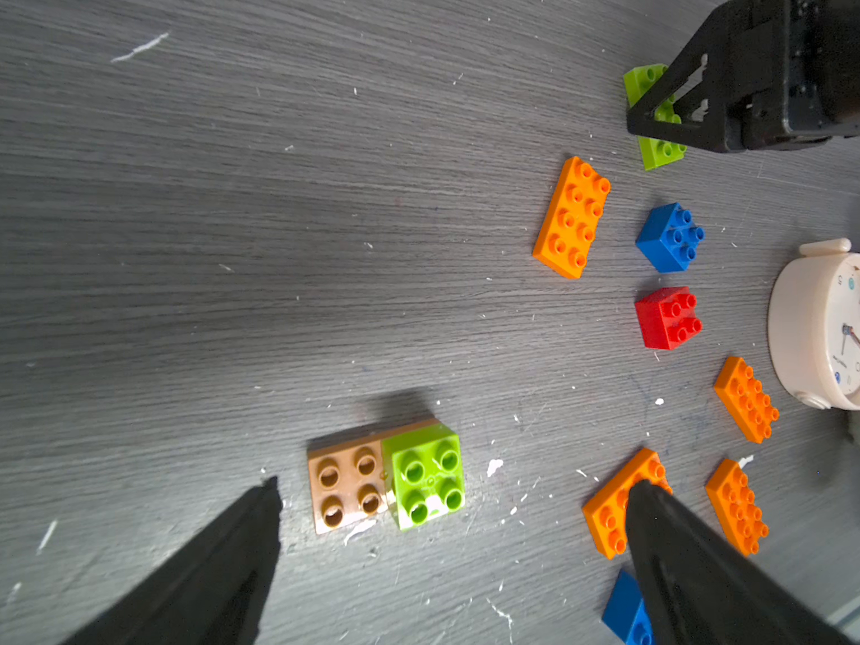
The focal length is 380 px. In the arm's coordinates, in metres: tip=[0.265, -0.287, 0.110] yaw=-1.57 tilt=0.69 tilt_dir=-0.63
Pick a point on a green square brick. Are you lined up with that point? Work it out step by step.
Green square brick: at (425, 477)
Spot straight below the gripper: (359, 422)
Offset right in the picture ~ 0.022 m
Offset up in the picture ~ -0.018 m
Picture right, in the arm's axes = (cos(yaw), sin(yaw)) = (cos(-1.57), sin(-1.57)) = (0.001, -1.000)
Picture up, in the arm's axes = (-sin(yaw), cos(yaw)) = (1.000, 0.001)
Move = offset right * picture right + offset up * picture up = 0.022 * (0.001, -1.000) + (-0.018) * (1.000, 0.001) = (-0.018, -0.022) m
New position = tip + move = (0.265, -0.287) + (-0.018, -0.022) = (0.247, -0.309) m
Length of the move = sqrt((-0.018)**2 + (-0.022)**2) = 0.028 m
Lined up (within 0.02 m)? 0.028 >= 0.02, so no
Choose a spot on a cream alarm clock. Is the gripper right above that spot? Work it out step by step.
Cream alarm clock: at (832, 327)
Spot straight below the gripper: (359, 422)
Offset right in the picture ~ 0.381 m
Offset up in the picture ~ 0.042 m
Picture right, in the arm's axes = (cos(yaw), sin(yaw)) = (cos(-1.57), sin(-1.57)) = (0.001, -1.000)
Picture up, in the arm's axes = (-sin(yaw), cos(yaw)) = (1.000, 0.001)
Move = offset right * picture right + offset up * picture up = 0.381 * (0.001, -1.000) + 0.042 * (1.000, 0.001) = (0.042, -0.381) m
New position = tip + move = (0.265, -0.287) + (0.042, -0.381) = (0.307, -0.668) m
Length of the move = sqrt(0.042**2 + (-0.381)**2) = 0.383 m
Lined up (within 0.02 m)? 0.383 >= 0.02, so no
